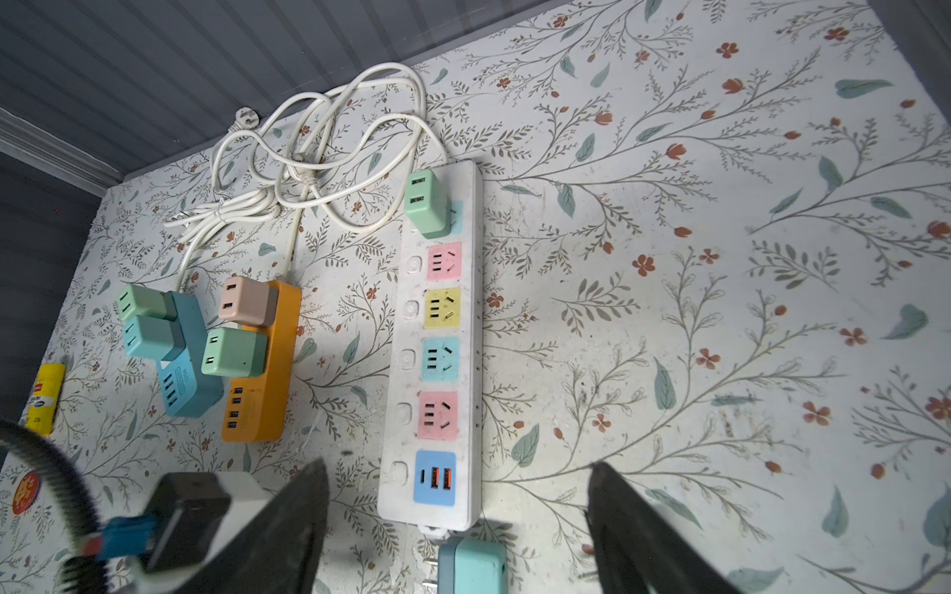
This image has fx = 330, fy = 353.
To set a cup down as far from the green plug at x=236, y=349 as possible, which side of the image should it go on, left or right?
right
From the camera's view, which way, left or right, would the gripper need to slide to meet the green plug?
left
